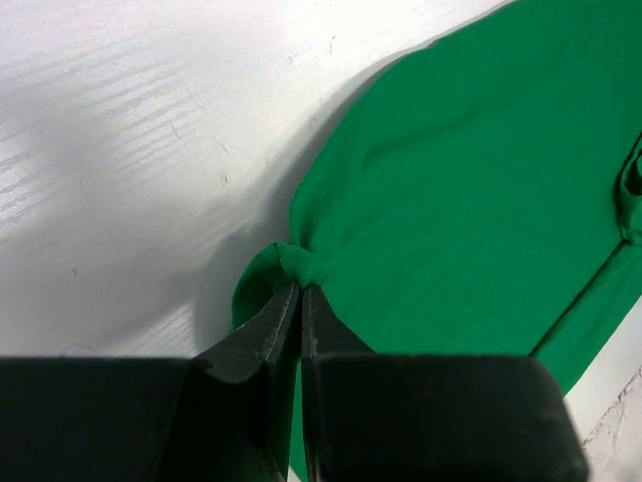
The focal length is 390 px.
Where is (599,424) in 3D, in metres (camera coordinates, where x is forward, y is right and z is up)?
(0.456, 0.332, -0.208)

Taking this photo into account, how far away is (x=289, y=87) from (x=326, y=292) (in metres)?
0.103

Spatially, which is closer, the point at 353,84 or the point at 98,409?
the point at 98,409

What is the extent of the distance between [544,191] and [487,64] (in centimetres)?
11.5

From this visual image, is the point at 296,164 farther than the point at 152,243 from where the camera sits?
Yes

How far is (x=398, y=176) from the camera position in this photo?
8.56 inches

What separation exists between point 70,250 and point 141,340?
4.7 centimetres

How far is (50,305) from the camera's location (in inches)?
5.69

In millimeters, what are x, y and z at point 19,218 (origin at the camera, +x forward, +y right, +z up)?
(134, -103, 10)

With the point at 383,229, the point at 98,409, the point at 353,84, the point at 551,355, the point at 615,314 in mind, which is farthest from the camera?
the point at 615,314

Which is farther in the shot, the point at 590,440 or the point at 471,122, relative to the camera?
the point at 590,440

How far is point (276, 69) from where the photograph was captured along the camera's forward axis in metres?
0.172

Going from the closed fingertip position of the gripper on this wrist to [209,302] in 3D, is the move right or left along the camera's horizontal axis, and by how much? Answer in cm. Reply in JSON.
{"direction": "left", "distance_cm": 4.3}

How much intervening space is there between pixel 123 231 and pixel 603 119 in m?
0.368

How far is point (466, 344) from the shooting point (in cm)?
28.4

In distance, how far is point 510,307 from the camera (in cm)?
30.5

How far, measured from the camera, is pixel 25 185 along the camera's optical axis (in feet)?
0.437

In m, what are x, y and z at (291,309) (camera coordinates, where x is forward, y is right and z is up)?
(0.114, -0.007, -0.018)

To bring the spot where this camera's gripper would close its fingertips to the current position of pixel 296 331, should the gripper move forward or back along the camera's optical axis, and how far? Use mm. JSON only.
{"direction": "back", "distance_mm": 38}

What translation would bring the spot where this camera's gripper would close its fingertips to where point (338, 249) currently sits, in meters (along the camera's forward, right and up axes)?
(0.059, 0.017, 0.016)

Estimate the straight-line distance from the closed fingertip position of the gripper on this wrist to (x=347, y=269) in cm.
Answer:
6.8

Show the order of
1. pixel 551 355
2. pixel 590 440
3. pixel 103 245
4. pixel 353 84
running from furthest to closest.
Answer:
pixel 590 440 > pixel 551 355 > pixel 353 84 > pixel 103 245

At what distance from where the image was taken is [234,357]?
0.258 ft

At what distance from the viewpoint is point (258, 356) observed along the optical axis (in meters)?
0.080

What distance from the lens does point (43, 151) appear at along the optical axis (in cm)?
13.4

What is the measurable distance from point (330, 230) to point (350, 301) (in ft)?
0.146

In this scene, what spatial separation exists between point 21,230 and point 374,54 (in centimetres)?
17.2
